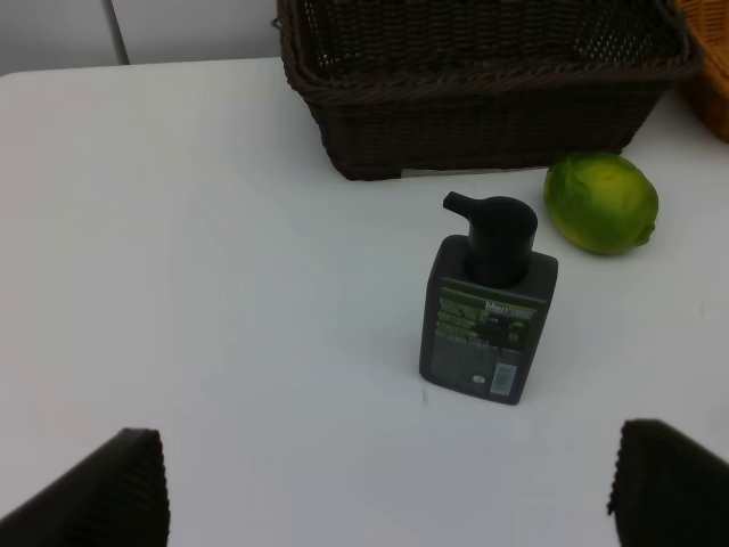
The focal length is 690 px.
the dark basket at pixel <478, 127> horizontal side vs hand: right
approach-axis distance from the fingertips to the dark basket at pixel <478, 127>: 401 mm
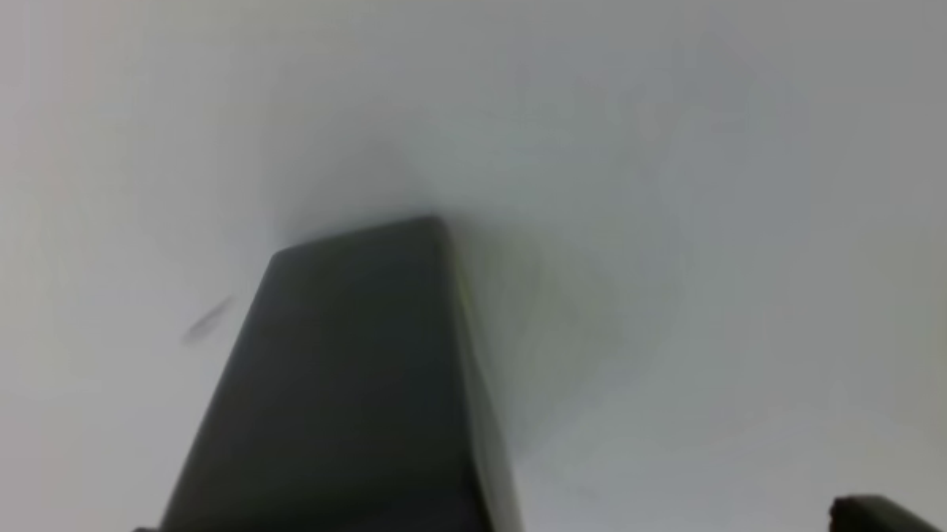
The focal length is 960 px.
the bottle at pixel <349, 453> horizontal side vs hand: left
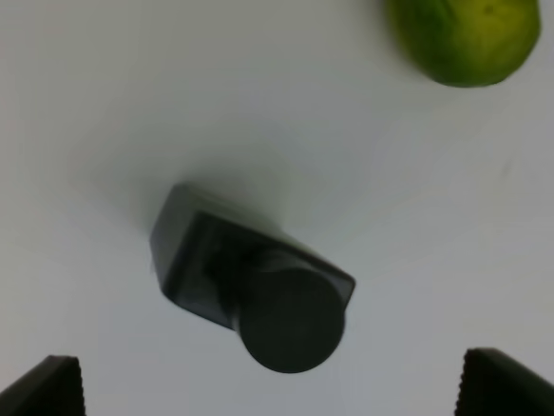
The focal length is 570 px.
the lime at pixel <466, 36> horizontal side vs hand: right
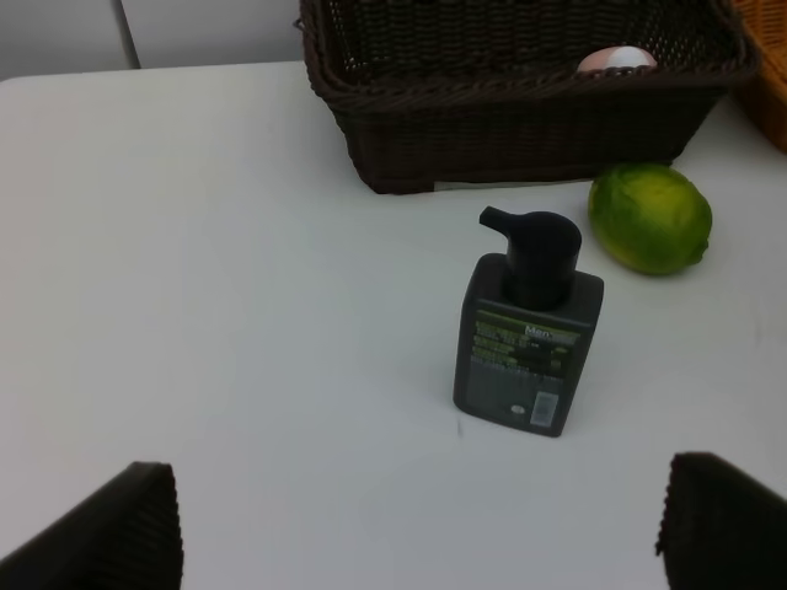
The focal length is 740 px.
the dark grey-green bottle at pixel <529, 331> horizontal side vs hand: right
